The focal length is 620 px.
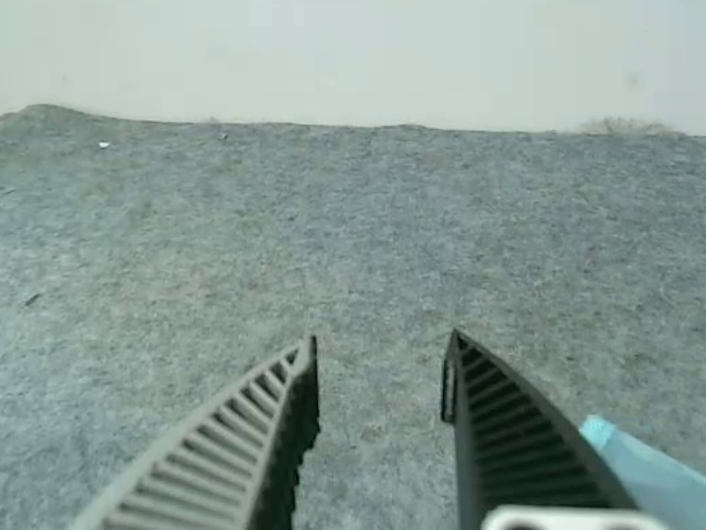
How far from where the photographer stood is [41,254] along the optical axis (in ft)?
1.278

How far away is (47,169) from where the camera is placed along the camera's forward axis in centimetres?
46.7

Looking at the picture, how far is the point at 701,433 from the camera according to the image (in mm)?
257

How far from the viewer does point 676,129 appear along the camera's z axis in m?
0.448

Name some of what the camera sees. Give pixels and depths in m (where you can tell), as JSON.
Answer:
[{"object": "pouch", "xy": [669, 493]}, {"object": "pale wall", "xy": [381, 13], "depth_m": 0.438}]

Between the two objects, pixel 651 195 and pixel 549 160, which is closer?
pixel 651 195

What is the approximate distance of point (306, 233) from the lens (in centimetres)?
38.7

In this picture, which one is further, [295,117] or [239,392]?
[295,117]

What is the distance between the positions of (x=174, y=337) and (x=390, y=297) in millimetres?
115

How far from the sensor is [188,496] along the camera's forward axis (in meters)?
0.087

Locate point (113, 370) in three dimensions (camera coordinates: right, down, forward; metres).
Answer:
(-0.118, 0.052, 0.312)

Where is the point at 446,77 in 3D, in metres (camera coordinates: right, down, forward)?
(0.070, -0.141, 0.458)

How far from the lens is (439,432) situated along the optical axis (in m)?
0.270

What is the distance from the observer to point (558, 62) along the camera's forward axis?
1.432ft

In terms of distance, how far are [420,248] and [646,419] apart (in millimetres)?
155

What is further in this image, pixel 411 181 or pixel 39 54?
pixel 39 54

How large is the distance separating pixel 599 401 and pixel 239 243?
0.224 m

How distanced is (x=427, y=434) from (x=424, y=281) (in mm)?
100
